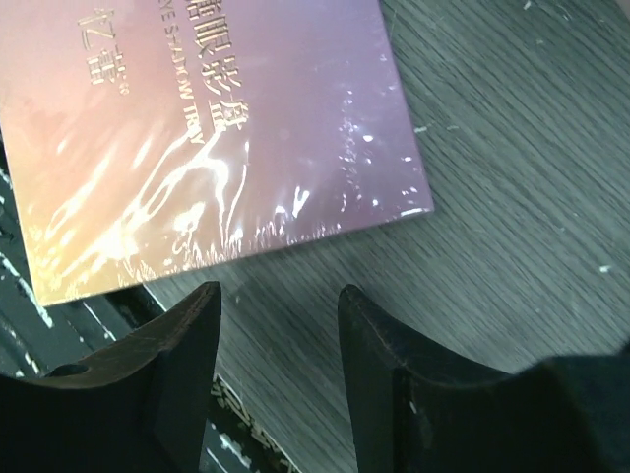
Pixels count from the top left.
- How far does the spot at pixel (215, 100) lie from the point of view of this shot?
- 5.9 in
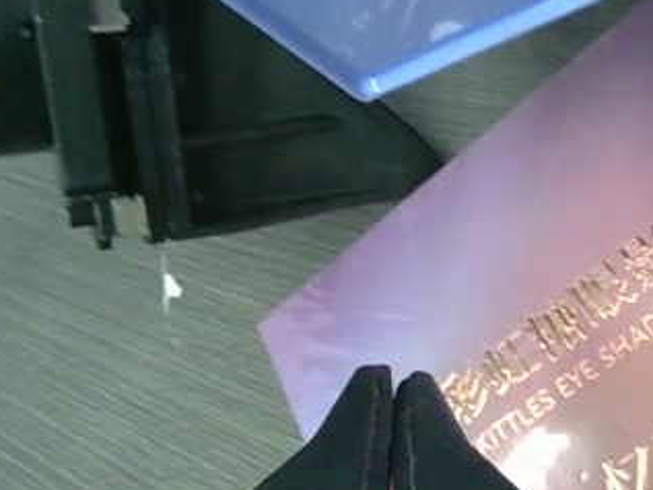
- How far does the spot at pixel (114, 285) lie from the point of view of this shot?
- 13.2 in
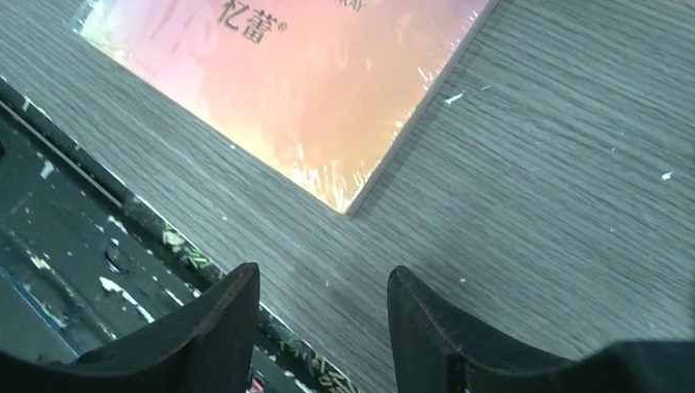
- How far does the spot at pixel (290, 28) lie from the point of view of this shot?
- 7.7 in
